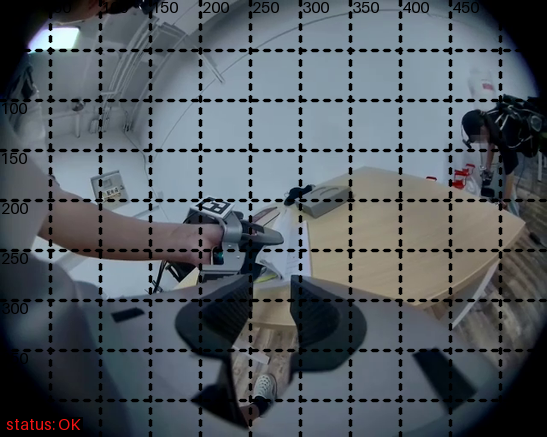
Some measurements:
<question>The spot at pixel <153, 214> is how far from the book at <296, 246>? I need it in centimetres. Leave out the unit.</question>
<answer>220.4</answer>
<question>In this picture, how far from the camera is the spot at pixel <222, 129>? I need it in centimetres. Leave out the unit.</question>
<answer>102.7</answer>
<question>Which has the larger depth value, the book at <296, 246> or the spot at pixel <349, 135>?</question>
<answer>spot at pixel <349, 135></answer>
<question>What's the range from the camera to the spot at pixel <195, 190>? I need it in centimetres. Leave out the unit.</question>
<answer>137.6</answer>
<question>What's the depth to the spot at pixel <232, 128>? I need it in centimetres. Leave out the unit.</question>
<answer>100.3</answer>
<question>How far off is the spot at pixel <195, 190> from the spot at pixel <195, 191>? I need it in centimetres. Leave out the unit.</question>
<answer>2.1</answer>
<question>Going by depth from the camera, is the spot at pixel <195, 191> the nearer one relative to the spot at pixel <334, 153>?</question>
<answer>no</answer>
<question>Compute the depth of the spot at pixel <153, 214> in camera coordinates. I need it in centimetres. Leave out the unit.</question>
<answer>152.8</answer>
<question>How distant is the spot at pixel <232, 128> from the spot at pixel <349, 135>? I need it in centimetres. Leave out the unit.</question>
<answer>96.7</answer>
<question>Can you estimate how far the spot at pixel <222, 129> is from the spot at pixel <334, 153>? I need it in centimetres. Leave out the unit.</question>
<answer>99.8</answer>
